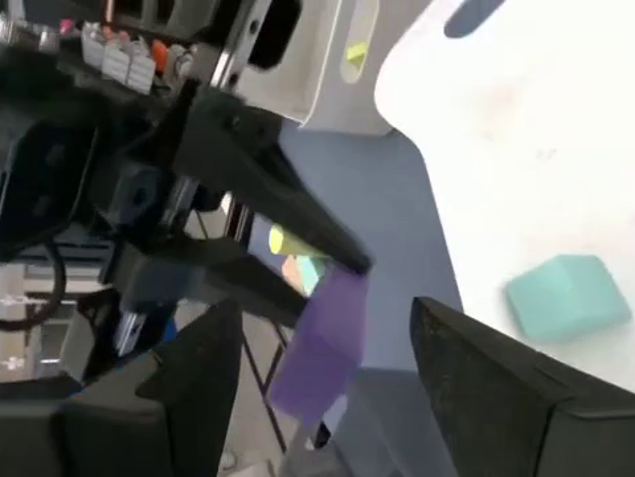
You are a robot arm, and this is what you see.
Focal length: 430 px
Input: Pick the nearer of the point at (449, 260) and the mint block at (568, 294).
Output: The mint block at (568, 294)
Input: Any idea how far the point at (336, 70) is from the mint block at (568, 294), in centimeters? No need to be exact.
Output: 19 cm
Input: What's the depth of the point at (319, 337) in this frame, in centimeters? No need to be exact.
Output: 14 cm
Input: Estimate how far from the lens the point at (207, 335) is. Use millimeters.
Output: 79 mm
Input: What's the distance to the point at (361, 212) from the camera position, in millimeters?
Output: 371 mm
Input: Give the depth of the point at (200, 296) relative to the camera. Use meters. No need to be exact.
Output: 0.16 m
